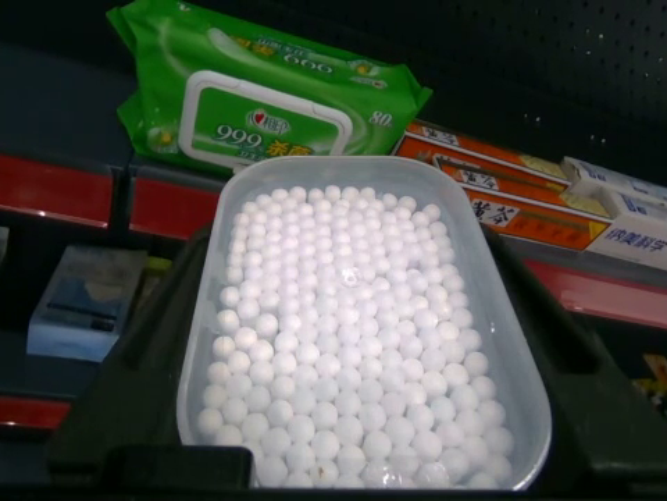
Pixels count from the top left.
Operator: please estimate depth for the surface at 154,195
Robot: 32.8 cm
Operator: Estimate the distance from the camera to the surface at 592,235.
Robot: 46.1 cm
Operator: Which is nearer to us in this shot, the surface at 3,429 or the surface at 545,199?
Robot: the surface at 545,199
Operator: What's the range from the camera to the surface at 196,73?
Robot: 28.3 cm
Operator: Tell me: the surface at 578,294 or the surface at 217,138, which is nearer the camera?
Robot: the surface at 217,138
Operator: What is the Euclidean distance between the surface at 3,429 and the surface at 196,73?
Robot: 60.1 cm
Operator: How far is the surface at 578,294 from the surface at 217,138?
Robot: 37.5 cm
